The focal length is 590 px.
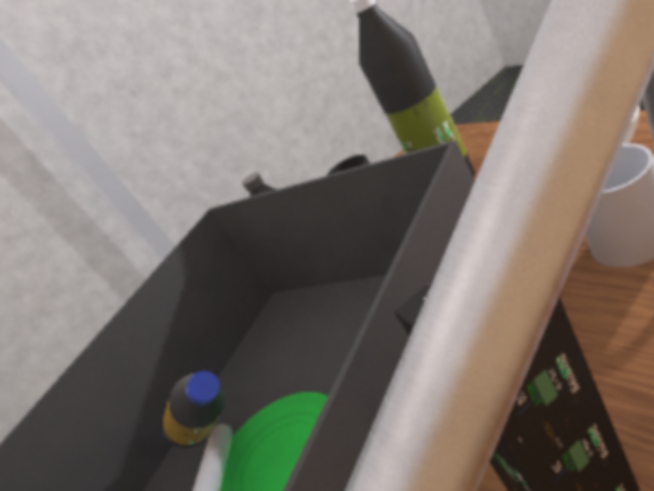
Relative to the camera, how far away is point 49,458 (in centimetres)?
65.5

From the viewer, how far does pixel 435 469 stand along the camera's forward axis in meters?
0.208

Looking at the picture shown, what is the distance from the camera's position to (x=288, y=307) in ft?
2.918

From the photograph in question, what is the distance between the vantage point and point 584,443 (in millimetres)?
365

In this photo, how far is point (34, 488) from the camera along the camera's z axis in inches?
25.16

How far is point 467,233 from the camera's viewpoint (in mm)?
221

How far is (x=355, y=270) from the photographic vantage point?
84.0cm

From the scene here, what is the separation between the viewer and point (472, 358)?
8.19 inches

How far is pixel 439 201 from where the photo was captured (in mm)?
586
